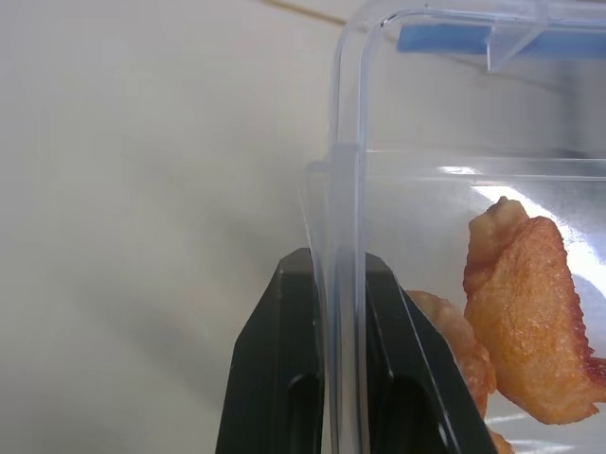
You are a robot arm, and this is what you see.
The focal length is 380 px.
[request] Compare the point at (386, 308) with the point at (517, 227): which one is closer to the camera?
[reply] That would be the point at (386, 308).
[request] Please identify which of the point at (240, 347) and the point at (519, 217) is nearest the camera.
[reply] The closer one is the point at (240, 347).
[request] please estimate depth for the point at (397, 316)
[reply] Around 0.069 metres.
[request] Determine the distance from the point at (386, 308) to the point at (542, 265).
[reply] About 0.065 metres.
